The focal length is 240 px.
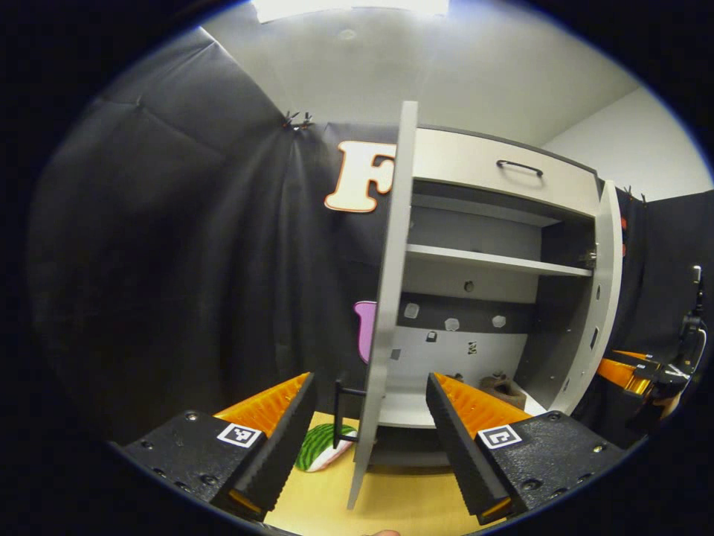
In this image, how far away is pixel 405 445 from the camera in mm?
505

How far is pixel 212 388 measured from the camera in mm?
443

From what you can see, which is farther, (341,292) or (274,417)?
(341,292)

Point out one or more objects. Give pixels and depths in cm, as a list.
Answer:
- shoe cabinet (494,160): 40.0 cm

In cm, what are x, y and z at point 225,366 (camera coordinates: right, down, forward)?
(-35.2, 29.0, 50.9)

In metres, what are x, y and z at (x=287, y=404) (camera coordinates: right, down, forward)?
(-0.038, 0.080, 0.102)

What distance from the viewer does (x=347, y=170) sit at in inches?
27.85

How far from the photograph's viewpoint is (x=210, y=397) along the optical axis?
0.428 meters

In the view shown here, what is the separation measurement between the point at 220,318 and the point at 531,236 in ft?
3.199

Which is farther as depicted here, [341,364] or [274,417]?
[341,364]

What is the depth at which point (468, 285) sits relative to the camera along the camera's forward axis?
0.671m

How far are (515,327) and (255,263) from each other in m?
0.860

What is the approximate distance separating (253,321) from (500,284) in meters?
0.774

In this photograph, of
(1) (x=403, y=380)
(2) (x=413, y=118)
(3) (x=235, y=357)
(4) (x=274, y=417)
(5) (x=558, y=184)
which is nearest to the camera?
(4) (x=274, y=417)

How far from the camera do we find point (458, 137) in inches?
16.44

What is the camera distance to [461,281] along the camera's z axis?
67.4cm

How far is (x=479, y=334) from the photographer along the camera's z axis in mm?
659

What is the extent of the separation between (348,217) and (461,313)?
1.571 ft
